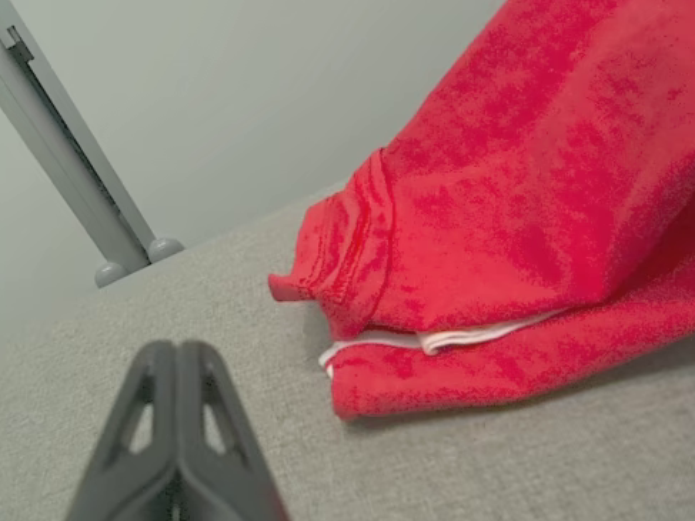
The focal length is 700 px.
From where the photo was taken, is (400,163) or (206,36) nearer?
(400,163)

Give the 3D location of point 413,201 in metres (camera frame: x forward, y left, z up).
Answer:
(0.320, -0.027, 0.025)

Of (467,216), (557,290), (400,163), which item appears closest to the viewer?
(557,290)

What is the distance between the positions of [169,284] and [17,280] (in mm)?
443

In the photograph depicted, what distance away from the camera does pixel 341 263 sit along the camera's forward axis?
0.283 meters

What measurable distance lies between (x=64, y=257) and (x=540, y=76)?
0.602 metres

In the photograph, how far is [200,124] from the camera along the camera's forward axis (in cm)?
70.0

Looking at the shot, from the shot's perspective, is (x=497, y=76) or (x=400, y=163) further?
(x=400, y=163)

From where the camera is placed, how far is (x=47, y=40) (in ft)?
2.069

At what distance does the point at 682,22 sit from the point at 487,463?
0.134 meters

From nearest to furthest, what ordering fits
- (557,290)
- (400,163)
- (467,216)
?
1. (557,290)
2. (467,216)
3. (400,163)

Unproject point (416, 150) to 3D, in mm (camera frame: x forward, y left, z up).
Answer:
(332, -29, 48)

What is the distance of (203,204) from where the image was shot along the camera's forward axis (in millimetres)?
747

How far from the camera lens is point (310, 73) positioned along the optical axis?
69.2 centimetres

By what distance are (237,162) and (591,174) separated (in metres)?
0.526

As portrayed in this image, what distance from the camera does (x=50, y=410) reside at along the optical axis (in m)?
0.324

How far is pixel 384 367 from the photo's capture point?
9.78 inches

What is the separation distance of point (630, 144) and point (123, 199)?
1.943 ft

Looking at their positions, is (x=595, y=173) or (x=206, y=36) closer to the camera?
(x=595, y=173)

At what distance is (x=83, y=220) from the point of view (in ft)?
2.388

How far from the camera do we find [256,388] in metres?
0.281

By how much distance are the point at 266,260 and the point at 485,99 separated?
13.7cm

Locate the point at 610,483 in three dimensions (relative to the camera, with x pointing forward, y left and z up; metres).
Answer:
(0.204, -0.070, -0.061)
